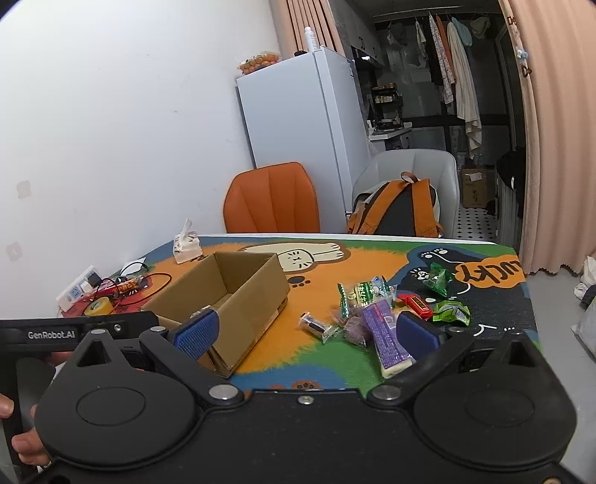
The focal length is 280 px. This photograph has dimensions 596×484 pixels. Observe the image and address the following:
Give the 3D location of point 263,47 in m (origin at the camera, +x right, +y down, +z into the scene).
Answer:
(-0.278, -1.321, 1.504)

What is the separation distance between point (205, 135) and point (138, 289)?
33.29 inches

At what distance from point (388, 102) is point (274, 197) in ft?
7.689

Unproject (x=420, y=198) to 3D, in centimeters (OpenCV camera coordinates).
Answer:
(38.8, -15.7, 87.8)

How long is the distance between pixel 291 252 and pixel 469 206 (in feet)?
8.529

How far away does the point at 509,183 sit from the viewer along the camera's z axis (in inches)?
54.52

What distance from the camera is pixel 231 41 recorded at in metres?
1.261

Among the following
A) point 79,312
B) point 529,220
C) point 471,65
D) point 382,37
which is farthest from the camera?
point 382,37

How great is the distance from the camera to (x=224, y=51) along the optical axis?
1.232 metres

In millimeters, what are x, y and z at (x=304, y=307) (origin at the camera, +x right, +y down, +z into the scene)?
(-2, 110, 489)

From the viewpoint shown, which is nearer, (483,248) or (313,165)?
(483,248)

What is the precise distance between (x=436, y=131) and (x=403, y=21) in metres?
1.368

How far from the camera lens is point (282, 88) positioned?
122.8 cm

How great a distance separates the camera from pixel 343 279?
54.9 centimetres

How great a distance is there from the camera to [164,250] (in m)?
0.978

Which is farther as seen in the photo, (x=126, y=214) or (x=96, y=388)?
(x=126, y=214)

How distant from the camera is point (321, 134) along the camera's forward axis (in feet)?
4.139

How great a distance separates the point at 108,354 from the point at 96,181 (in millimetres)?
1046

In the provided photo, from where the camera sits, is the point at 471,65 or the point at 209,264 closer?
the point at 209,264

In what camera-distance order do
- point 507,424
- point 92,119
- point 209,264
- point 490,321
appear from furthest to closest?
1. point 92,119
2. point 209,264
3. point 490,321
4. point 507,424

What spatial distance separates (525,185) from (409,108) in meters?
2.073

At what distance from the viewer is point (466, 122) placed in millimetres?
2082

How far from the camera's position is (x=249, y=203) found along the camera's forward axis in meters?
1.381
